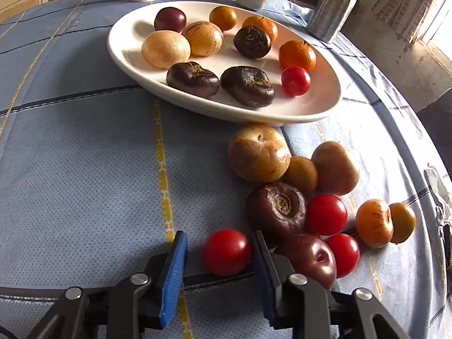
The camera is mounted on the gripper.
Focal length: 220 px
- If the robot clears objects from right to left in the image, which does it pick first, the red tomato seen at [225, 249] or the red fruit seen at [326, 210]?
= the red fruit
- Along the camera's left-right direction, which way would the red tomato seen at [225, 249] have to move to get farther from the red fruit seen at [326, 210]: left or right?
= left
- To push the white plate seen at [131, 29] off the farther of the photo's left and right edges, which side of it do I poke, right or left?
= left
